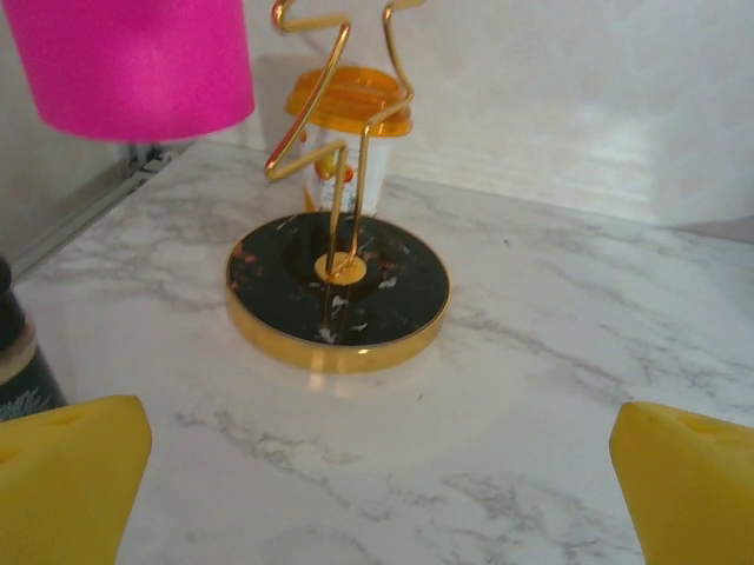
By the rule that equal-sized things look smaller with distance, which of two equal-sized objects at these positions would seem smallest, the pink cup located at <130, 65> or the orange-lidded cup located at <350, 106>?
Answer:
The orange-lidded cup
Which statement about distance from the camera is true: the pink cup located at <130, 65> is nearer or the orange-lidded cup located at <350, 106> is nearer?
Answer:
The pink cup is nearer
If the image were displayed upside down on a monitor, which of the orange-lidded cup located at <350, 106> or the dark bottle located at <18, 353> would a viewer see further down the screen?
Answer:
The orange-lidded cup
If you crop this photo from the bottom edge upward, is the dark bottle located at <18, 353> the last of the two to be cut away, compared with the pink cup located at <130, 65>?
Answer:
No
Suppose the orange-lidded cup located at <350, 106> stays put and the dark bottle located at <18, 353> is blown toward it. Would the dark bottle located at <18, 353> drift to the right in the photo?
Answer:
Yes
If a robot told to pick up whichever of the dark bottle located at <18, 353> or the orange-lidded cup located at <350, 106> is on the right grabbed the wrong one, which did it grab?
Answer:
The dark bottle
